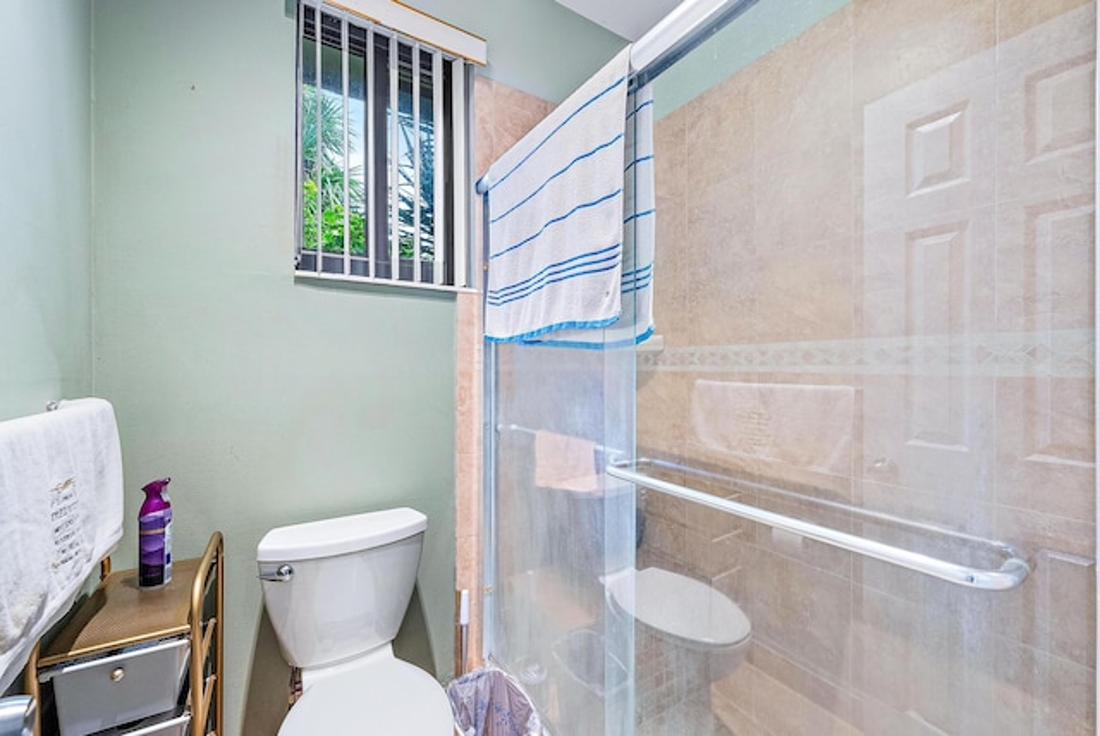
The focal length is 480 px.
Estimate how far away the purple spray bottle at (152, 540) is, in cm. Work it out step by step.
Edge pixels: (156, 479), (154, 587)
Physical size ≈ 23.2 cm
Apparent size = √((156 - 154)² + (587 - 479)²) = 108 px
Distance = focal length · physical size / apparent size = 480 · 23.2 / 108 = 103.1 cm
